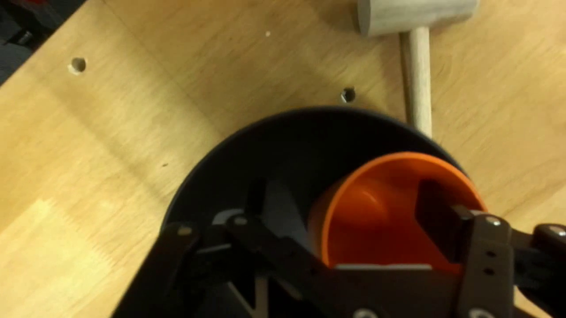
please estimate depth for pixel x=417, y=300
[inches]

3 in.

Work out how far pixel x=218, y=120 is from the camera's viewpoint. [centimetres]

22 cm.

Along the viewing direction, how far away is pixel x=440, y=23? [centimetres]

18 cm.

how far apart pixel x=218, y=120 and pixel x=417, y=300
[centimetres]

17 cm.

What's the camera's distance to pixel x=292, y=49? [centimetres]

21 cm.

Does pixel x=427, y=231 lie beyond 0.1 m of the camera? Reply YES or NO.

YES.

